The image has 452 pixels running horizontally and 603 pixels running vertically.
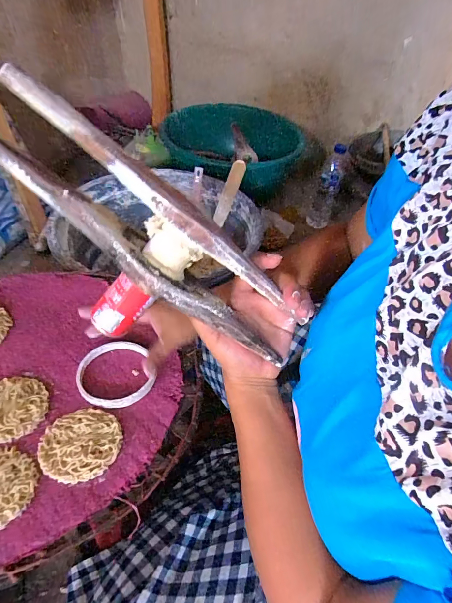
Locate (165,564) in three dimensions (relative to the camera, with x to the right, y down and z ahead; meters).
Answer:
(-0.061, 0.268, 0.337)

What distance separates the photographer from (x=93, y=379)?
0.42 m

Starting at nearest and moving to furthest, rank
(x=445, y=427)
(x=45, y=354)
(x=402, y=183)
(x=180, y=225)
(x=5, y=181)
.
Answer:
1. (x=445, y=427)
2. (x=180, y=225)
3. (x=402, y=183)
4. (x=45, y=354)
5. (x=5, y=181)

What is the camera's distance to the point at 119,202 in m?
0.87

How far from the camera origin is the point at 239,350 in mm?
309

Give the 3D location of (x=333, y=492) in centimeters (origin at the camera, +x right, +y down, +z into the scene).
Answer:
(7.4, 13.1, 22.4)

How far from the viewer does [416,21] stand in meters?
0.90

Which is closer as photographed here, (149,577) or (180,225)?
(180,225)

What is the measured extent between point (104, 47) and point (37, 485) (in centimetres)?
128.9

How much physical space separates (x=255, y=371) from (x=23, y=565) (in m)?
0.25

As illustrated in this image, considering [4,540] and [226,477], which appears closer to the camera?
[4,540]

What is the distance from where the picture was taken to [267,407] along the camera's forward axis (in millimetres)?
318

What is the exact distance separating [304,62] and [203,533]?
1153 millimetres

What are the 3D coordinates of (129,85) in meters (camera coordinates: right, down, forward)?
(-0.336, -0.750, 1.290)

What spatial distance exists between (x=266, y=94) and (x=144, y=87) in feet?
1.57

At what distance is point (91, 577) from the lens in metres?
0.42

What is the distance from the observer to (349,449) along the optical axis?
8.83 inches

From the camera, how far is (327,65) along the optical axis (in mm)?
1000

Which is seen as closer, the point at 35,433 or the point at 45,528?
the point at 45,528

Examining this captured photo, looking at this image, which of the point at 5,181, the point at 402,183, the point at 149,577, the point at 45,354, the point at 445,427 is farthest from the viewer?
the point at 5,181

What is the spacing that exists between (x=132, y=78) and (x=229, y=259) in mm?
1286

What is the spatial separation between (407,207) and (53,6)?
1206mm

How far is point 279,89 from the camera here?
1.07m
